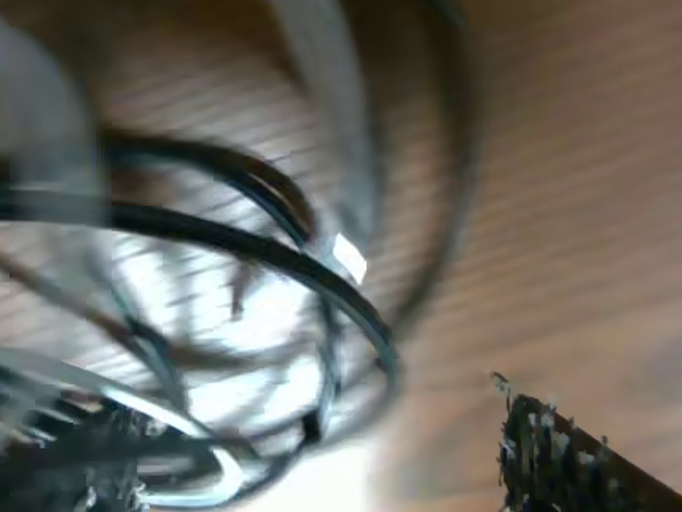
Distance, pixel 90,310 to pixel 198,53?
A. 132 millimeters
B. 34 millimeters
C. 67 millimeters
C
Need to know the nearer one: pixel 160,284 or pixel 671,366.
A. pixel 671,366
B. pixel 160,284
B
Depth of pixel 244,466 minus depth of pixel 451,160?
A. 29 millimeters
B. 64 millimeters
A
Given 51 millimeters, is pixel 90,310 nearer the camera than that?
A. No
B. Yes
A
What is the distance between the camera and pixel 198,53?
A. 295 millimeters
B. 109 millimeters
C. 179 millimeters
B
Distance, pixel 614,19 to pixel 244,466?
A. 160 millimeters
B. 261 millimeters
A
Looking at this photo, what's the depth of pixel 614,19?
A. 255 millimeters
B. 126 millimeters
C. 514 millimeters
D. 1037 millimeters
B
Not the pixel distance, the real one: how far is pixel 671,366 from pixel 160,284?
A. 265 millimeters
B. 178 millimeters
B
